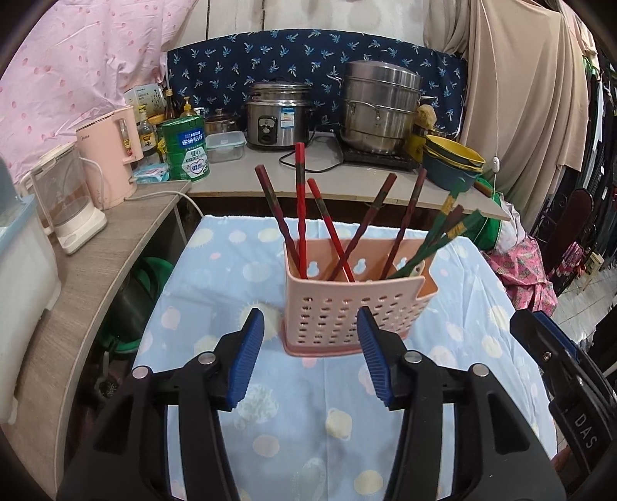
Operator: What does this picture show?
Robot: Black gripper fingers reach toward a pink perforated basket holding red, green and brown sticks on a light blue patterned tablecloth, with kitchen items on the counters behind.
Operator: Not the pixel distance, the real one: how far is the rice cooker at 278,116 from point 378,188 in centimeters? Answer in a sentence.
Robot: The segment joining the rice cooker at 278,116 and point 378,188 has a length of 41.9 cm.
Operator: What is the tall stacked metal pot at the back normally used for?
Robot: Steaming food
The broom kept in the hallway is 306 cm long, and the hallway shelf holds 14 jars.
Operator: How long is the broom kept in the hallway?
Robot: 306 cm
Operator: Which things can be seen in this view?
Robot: Basket, chopstick-like sticks, tablecloth, rice cooker, metal pot, bowls, curtains, gripper
